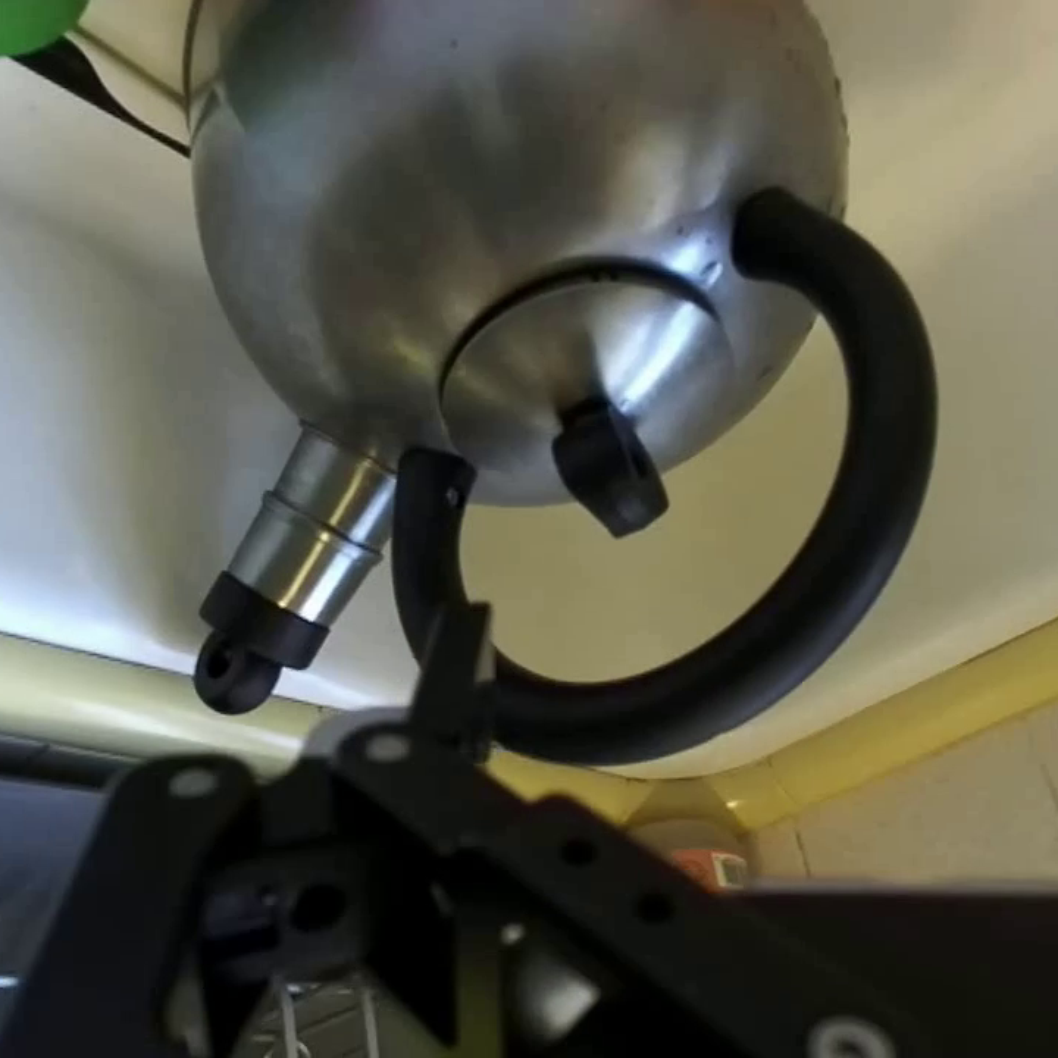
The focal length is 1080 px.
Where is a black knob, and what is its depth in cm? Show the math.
Pixel: (609, 469)
Edge pixels: (574, 405), (637, 529)
Apparent size = √((637 - 574)² + (529 - 405)²) = 139 px
Physical size ≈ 3.5 cm
Distance from the camera = focal length × physical size / apparent size = 1080 × 3.5 / 139 = 27.2 cm
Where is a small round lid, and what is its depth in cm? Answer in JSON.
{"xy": [522, 390], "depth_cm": 26.3}
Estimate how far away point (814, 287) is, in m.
0.24
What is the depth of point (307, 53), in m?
0.26
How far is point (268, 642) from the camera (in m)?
0.31
